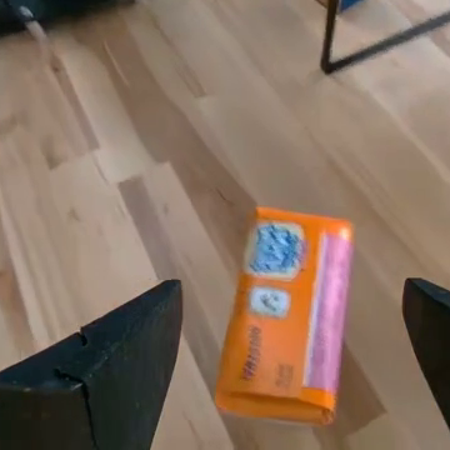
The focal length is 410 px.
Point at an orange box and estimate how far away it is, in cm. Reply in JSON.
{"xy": [283, 344], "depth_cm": 13.3}
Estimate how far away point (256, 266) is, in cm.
14.7
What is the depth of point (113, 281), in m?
0.279
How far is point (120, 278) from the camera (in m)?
0.280
